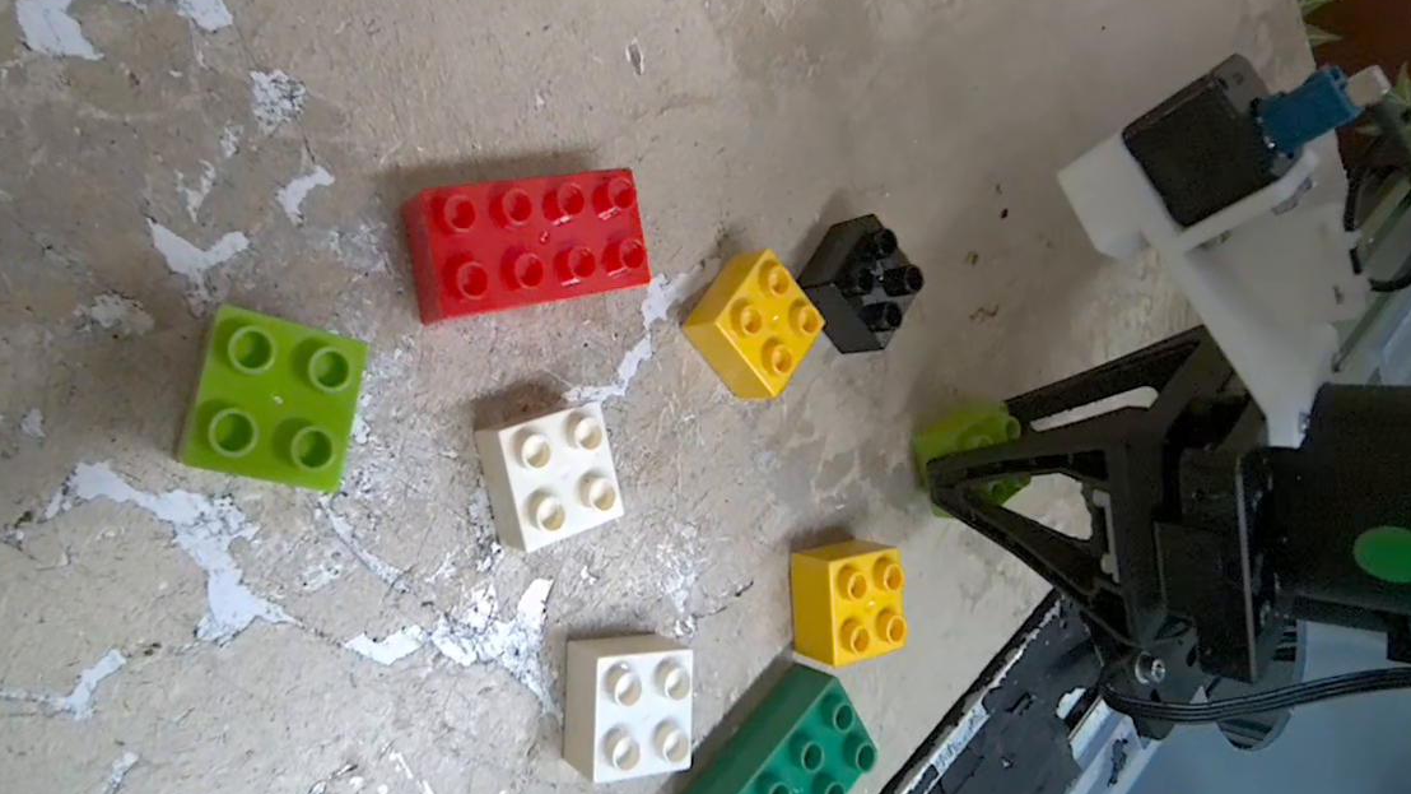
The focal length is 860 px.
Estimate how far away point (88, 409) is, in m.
0.20
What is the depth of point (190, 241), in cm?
20.9
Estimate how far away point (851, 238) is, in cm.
28.8
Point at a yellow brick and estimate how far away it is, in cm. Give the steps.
Location: (749, 329)
Opposite edges: (716, 279), (793, 371)
Apparent size = √((793 - 716)² + (371 - 279)²) = 120 px
Actual size ≈ 3.6 cm
Depth = focal length · actual size / apparent size = 860 · 3.6 / 120 = 25.8 cm
